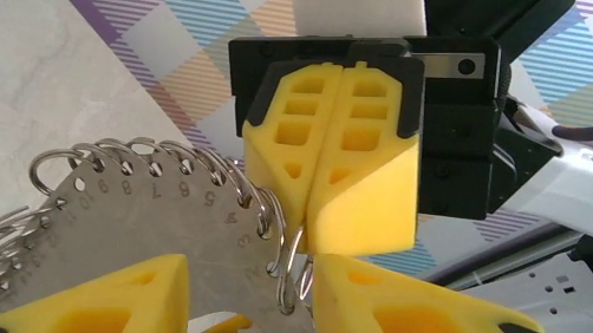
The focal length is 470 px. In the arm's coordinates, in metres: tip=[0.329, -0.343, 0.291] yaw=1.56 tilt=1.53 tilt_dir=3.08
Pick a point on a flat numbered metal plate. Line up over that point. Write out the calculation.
Flat numbered metal plate: at (149, 226)
Spot straight below the gripper: below the image
Gap right in the image ≈ -0.001 m
Gap up in the image ≈ 0.037 m
Image right, in the arm's axes = (cos(yaw), sin(yaw)) = (cos(1.56), sin(1.56)) = (0.011, 1.000)
Image up, in the arm's axes = (-sin(yaw), cos(yaw)) = (-1.000, 0.011)
Move = gap right × image right + gap up × image up = -0.001 × (0.011, 1.000) + 0.037 × (-1.000, 0.011) = (-0.037, -0.001) m
New position = tip + move = (0.329, -0.343) + (-0.037, -0.001) = (0.292, -0.344) m
Distance to move = √((-0.037)² + (-0.001)²) = 0.037 m
Lined up before moving (within 0.02 m)? 0.037 ≥ 0.02, so no
